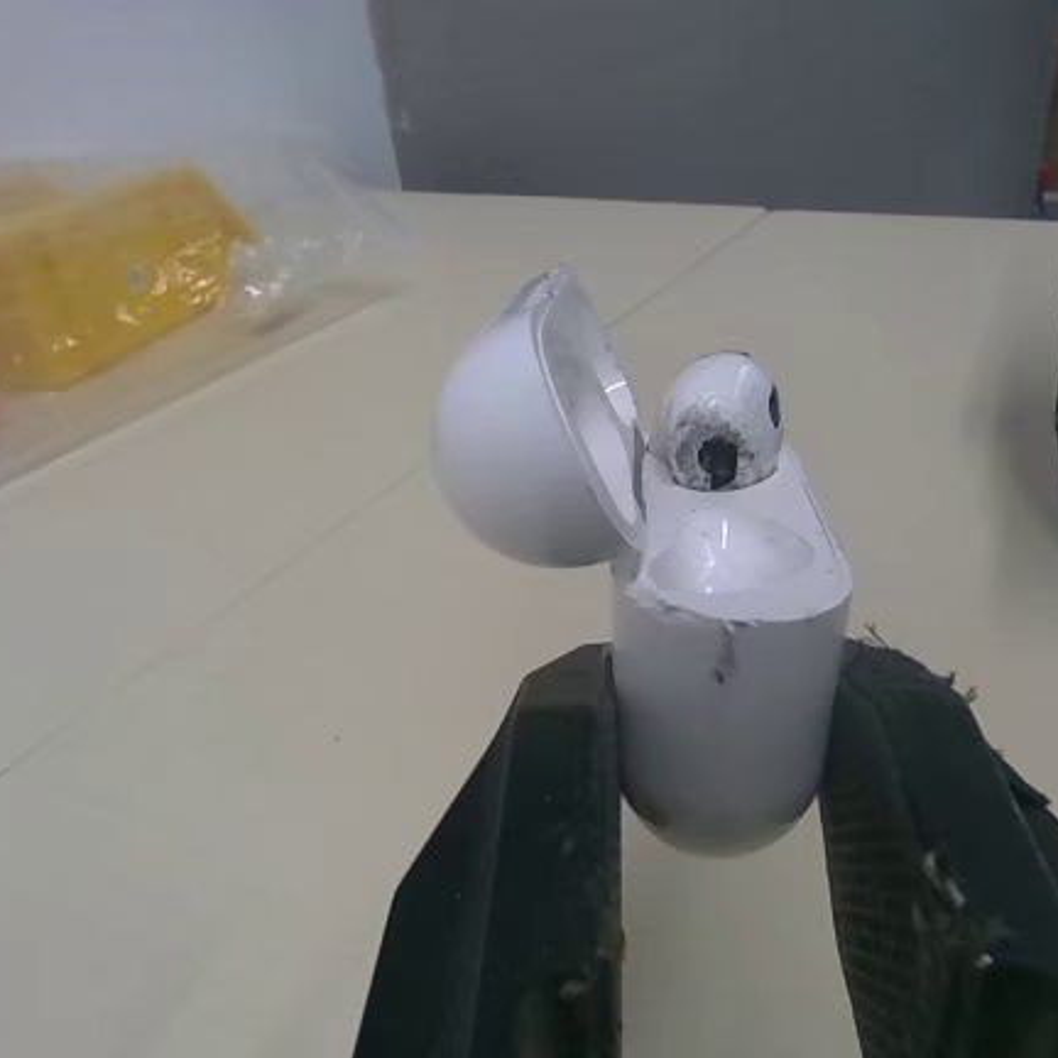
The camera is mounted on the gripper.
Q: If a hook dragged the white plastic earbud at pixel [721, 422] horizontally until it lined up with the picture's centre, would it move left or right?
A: left
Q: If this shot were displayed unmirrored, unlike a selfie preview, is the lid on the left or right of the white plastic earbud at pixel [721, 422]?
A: left
